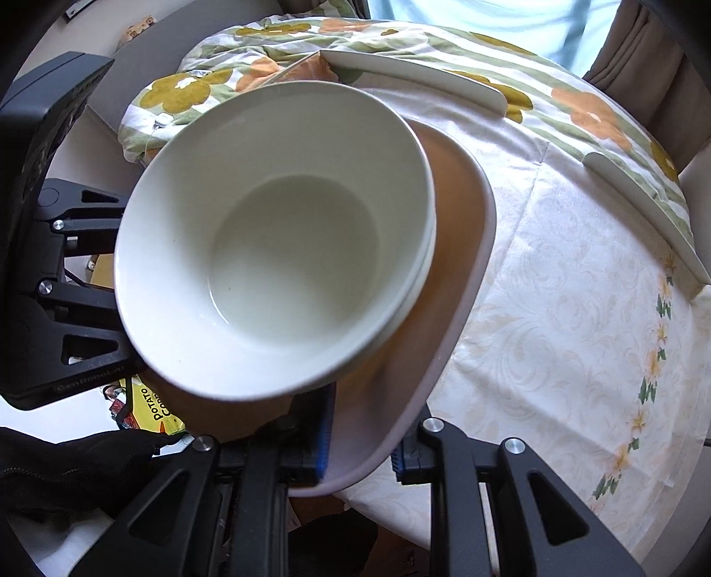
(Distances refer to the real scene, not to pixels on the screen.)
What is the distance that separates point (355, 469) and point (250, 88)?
3.115ft

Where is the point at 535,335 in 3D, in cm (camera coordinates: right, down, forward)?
(13.2, 2.5, 16.8)

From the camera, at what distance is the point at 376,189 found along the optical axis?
0.330 feet

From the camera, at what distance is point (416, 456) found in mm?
68

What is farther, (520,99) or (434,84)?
(520,99)

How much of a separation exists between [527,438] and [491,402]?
4.4 centimetres

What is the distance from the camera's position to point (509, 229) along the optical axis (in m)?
0.193

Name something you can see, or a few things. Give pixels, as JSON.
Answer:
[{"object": "pink plate", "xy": [457, 284]}]

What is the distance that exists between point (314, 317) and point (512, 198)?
0.686 ft

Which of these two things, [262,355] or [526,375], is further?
[526,375]

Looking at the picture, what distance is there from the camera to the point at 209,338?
0.288 feet

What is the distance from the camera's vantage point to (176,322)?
0.081 meters

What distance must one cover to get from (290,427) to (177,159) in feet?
0.364

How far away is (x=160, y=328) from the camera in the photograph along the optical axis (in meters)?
0.072

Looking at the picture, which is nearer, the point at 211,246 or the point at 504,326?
the point at 211,246

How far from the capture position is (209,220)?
0.108 meters

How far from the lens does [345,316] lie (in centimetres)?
9.7

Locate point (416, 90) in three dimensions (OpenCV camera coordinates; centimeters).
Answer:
(7.2, -25.6, 24.9)
